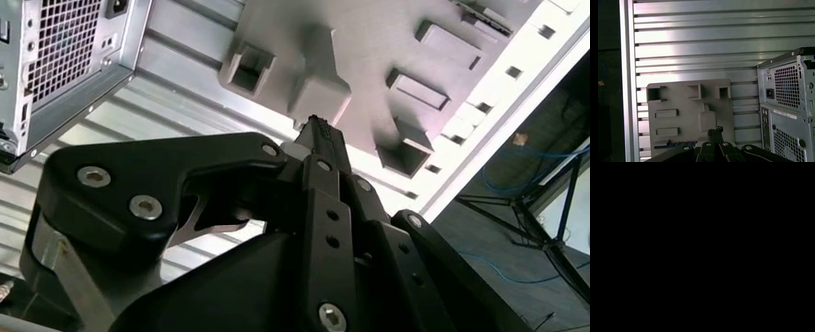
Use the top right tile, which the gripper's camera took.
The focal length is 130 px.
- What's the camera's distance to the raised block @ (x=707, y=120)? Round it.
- Approximately 21 cm.
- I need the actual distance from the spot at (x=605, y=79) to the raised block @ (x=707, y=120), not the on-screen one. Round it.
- Approximately 130 cm.
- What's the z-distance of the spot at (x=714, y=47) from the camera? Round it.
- Approximately 36 cm.
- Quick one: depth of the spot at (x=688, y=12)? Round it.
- Approximately 36 cm.
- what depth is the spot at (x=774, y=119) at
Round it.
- Approximately 28 cm.
